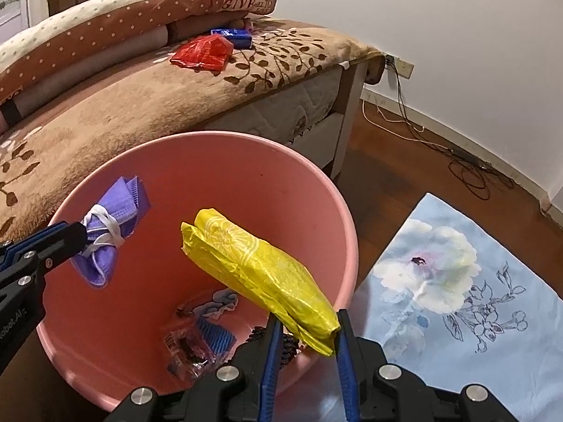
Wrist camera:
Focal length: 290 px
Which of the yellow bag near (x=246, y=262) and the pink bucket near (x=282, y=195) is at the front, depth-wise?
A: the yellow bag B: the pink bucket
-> A
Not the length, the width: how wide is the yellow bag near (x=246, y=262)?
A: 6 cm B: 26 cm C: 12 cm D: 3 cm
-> D
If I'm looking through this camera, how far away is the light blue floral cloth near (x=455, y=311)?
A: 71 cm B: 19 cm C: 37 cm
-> B
